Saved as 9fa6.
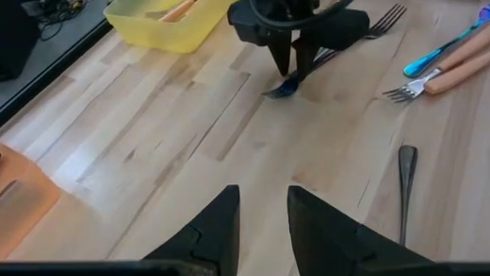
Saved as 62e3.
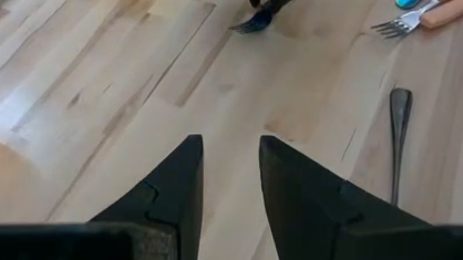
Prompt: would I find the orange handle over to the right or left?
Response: right

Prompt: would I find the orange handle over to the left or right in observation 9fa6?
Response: right

